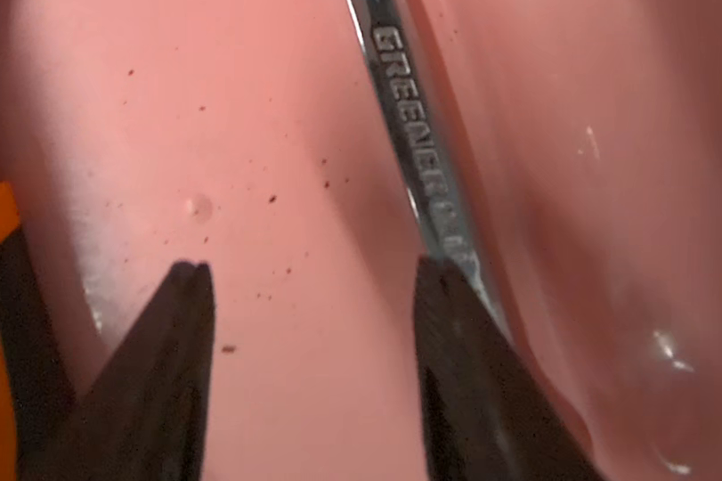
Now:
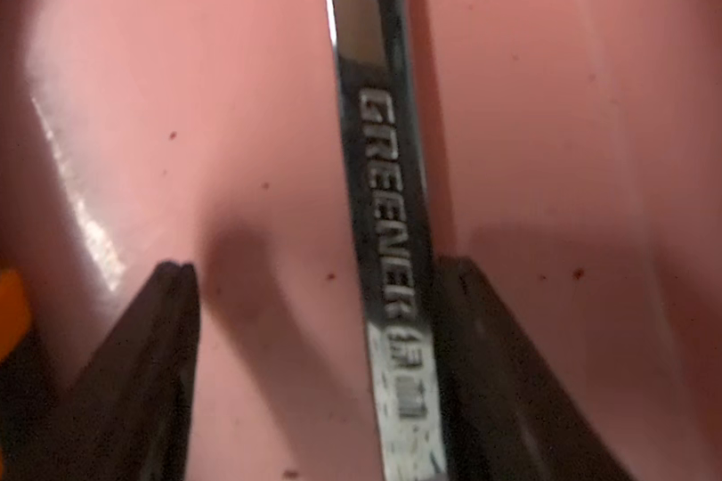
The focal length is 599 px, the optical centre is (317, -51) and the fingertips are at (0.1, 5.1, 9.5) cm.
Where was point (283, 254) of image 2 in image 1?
[216, 162]
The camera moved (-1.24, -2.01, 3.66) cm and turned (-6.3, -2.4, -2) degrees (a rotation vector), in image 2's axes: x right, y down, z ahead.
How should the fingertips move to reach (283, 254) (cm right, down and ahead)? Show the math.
In image 1: (216, 162)
Lens distortion: small
Without the rotation = (216, 162) rotated by (6.3, 2.4, 2) degrees = (238, 86)
Shift in y = 86 - 254 = -168 px
Pixels from centre = 86 - (-51) = 137 px
Depth = (focal length · move down - pixels from centre · move ahead) / shift = (599 · (-2.01) - 137 · 3.66) / (-168) = (-1203.99 - 501.42) / (-168) = -1705.41 / (-168) = 10.2 cm
Right of the camera ≈ -0.6 cm
Down from the camera ≈ 4.8 cm
Offset = (right, down, depth) - fingertips = (-0.6, 4.8, 10.2) - (0.1, 5.1, 9.5) = (-0.7, -0.3, 0.7) cm
Between the fingers? maybe
